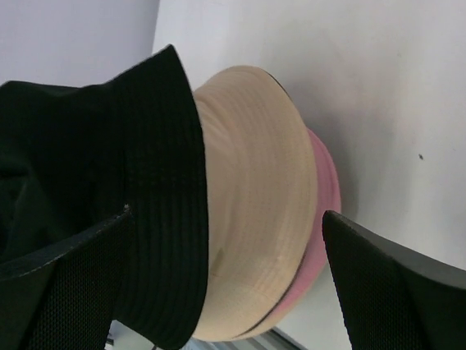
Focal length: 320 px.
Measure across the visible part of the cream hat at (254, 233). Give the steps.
Physical size ≈ 22.2 cm
Edges: (254, 326), (255, 67)
Apparent size = sqrt((255 - 254)^2 + (326 - 67)^2) = 259 px
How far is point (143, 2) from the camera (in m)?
0.866
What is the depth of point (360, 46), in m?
0.342
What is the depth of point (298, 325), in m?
0.372
